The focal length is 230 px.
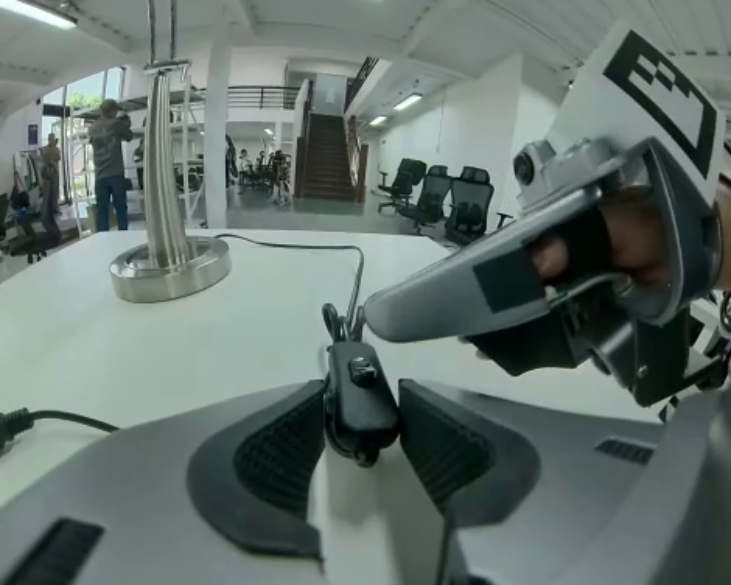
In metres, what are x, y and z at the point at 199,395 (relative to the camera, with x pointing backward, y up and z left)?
(-0.125, -0.067, 0.103)

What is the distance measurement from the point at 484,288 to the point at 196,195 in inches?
130.93

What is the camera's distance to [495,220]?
9.038 ft

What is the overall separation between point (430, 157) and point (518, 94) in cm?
209.4

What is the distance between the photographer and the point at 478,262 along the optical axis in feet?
0.247

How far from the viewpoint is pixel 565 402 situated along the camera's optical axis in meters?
0.148

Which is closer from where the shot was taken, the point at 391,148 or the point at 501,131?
the point at 501,131

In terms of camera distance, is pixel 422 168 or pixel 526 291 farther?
pixel 422 168

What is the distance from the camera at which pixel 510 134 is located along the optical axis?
7.380 feet

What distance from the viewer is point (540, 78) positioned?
6.074ft

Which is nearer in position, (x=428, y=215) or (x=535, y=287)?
(x=535, y=287)

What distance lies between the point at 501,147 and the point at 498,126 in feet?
0.992

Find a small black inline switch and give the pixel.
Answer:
(358, 400)

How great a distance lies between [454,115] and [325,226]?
285.0cm

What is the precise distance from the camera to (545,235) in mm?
68

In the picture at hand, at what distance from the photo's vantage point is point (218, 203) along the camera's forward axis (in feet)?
8.568

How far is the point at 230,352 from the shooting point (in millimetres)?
162

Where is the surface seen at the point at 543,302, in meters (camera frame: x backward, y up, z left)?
(-0.070, -0.005, -0.061)
